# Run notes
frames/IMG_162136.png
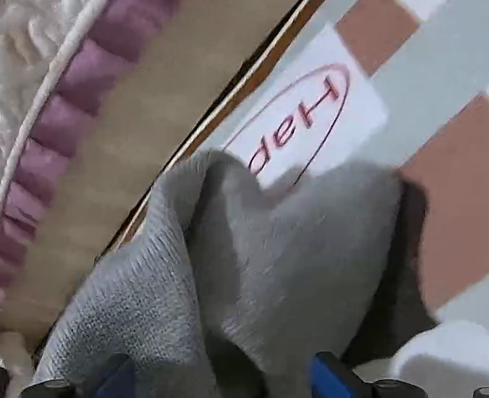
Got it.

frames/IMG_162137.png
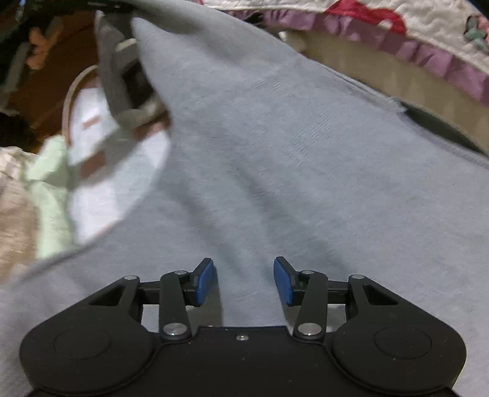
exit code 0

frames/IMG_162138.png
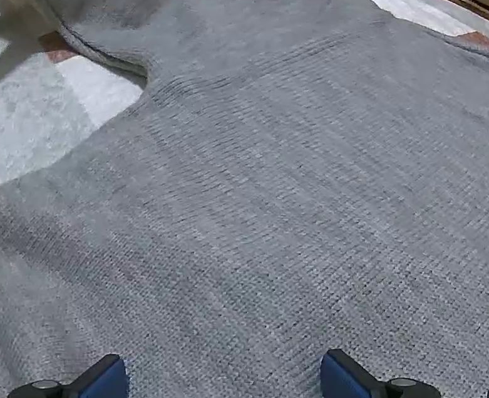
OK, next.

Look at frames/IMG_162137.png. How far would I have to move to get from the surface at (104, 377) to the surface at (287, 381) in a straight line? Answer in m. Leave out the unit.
0.040
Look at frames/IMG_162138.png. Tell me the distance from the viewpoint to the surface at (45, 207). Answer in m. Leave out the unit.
0.204
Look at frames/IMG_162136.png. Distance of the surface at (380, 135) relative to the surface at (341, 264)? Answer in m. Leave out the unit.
0.077
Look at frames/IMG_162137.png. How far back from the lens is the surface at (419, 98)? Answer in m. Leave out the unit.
0.257
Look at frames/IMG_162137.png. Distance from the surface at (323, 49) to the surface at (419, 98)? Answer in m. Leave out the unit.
0.217
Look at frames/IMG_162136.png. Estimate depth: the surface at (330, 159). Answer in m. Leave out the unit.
0.242
